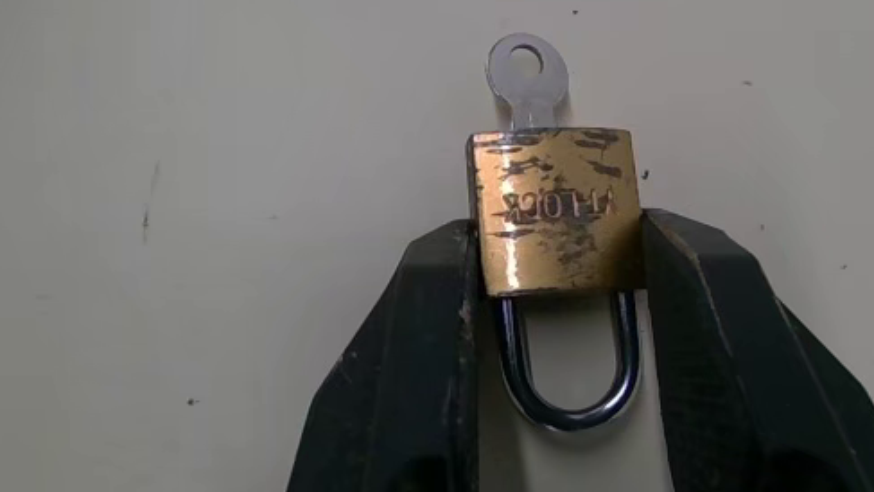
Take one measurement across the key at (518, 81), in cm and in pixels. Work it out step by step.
Real span ≈ 1.3 cm
Endpoints: (489, 83), (568, 78)
Apparent span = √((568 − 489)² + (83 − 78)²) = 79 px
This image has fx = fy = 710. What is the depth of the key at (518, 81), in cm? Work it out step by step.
Distance = focal length × real span / apparent span = 710 × 1.3 / 79 = 11.7 cm
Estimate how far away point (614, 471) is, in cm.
9.7
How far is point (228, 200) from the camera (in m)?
0.105
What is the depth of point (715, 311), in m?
0.071
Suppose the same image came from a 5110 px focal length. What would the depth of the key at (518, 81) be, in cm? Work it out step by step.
Distance = focal length × real span / apparent span = 5110 × 1.3 / 79 = 84.1 cm
